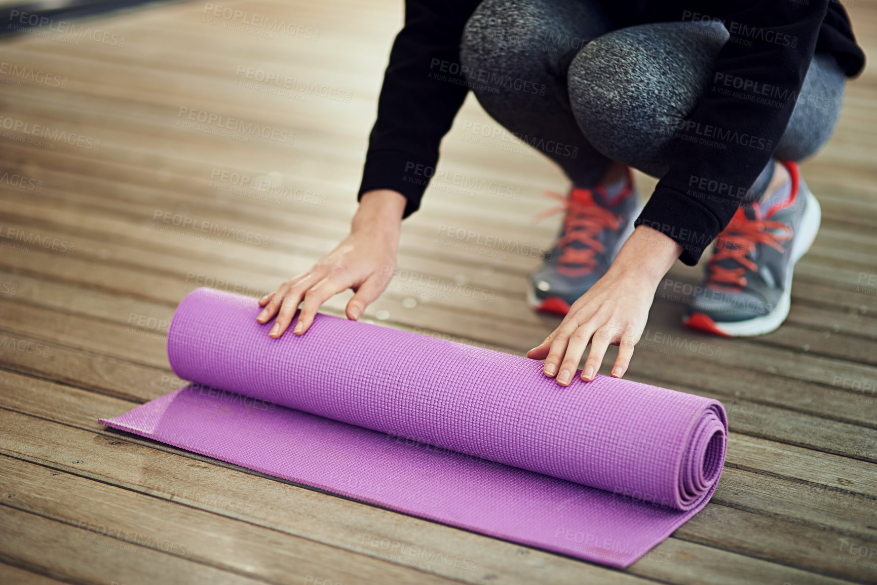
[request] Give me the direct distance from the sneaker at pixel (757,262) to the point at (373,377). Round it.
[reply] Approximately 0.6 m
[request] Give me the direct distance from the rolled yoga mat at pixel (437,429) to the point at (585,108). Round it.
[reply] Approximately 0.4 m
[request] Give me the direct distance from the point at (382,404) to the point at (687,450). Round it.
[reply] Approximately 0.3 m
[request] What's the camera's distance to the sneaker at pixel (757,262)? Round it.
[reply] Approximately 1.5 m
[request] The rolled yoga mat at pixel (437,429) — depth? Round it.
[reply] Approximately 1.2 m
